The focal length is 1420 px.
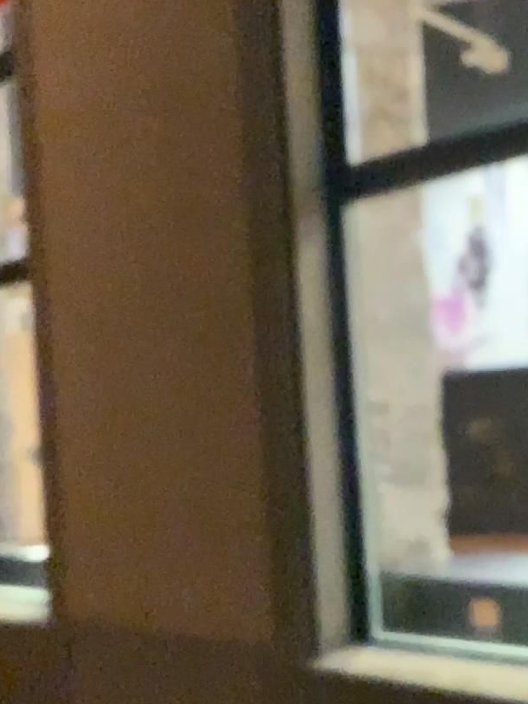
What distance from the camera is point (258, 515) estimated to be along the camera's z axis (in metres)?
4.20

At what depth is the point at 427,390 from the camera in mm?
4685

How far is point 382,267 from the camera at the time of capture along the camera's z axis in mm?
4482

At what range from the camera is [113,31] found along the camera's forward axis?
4.83 m

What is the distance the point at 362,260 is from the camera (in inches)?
173

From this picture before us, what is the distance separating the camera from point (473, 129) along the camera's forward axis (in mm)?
3806

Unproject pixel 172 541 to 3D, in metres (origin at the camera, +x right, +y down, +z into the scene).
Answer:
(-0.29, 0.61, 4.59)

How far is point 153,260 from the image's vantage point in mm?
4653

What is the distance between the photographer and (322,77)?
4.18 m

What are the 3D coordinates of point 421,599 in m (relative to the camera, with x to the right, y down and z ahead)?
(0.46, 0.73, 4.15)

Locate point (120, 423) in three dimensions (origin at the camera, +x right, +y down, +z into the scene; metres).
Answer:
(-0.48, 0.24, 4.86)

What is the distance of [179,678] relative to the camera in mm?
4575
